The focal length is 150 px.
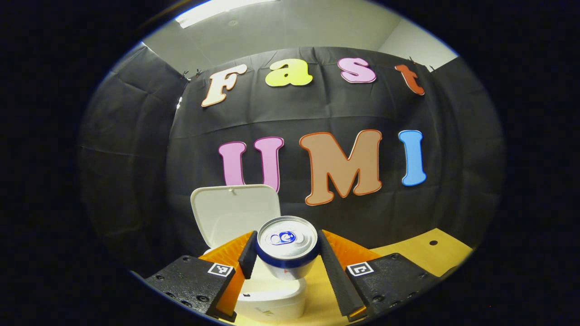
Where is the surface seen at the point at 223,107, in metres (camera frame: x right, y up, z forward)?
(-0.331, 0.319, 0.599)

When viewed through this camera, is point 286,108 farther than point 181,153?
No

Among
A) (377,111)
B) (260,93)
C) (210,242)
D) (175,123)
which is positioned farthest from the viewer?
(175,123)

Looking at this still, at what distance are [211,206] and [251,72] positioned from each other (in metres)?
0.745

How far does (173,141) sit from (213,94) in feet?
1.304

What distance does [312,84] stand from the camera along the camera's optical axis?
0.535m

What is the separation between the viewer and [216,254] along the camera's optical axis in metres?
0.080

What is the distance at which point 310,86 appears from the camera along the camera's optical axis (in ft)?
1.761

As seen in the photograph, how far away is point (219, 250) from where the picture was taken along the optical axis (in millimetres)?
88

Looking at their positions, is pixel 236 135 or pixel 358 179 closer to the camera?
pixel 358 179

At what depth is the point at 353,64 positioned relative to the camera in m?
0.490

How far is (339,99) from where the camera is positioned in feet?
1.665

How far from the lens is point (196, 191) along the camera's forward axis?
228 millimetres

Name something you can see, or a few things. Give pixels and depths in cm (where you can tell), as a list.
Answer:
- can [287,244]: 11.0 cm
- bin [271,301]
- lid [234,212]: 25.3 cm

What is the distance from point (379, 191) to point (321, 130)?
36.5cm

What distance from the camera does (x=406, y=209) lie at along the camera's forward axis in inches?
18.01

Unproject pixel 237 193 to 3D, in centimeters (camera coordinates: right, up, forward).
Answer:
(-10.0, -6.1, 25.2)

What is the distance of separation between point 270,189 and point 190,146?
24.40 inches
